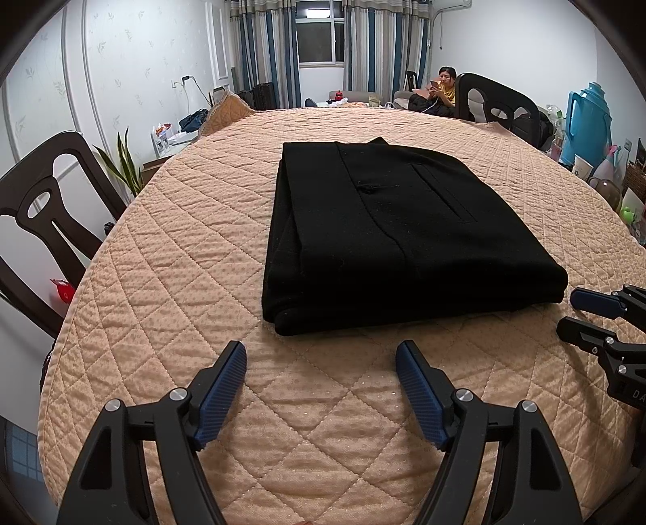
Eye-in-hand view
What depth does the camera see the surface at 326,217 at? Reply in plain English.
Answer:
Maybe 15 centimeters.
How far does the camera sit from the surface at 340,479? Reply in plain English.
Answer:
It's 8 centimeters away.
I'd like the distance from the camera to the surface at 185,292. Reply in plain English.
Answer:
Estimated at 15 centimeters.
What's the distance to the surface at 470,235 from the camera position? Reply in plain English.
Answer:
That's 14 centimeters.
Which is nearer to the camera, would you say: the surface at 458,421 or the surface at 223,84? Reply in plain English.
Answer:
The surface at 458,421 is closer.
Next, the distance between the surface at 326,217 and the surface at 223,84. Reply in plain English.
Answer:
About 389 centimeters.
